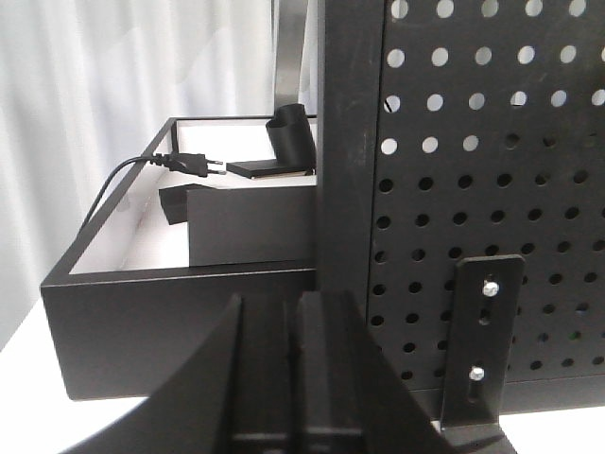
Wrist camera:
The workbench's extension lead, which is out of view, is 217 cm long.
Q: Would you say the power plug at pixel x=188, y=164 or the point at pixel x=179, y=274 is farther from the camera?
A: the power plug
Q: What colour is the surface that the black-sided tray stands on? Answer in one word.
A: White
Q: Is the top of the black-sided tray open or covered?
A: It's open.
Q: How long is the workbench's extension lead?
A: 217 cm
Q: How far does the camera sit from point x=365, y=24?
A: 15.7 cm
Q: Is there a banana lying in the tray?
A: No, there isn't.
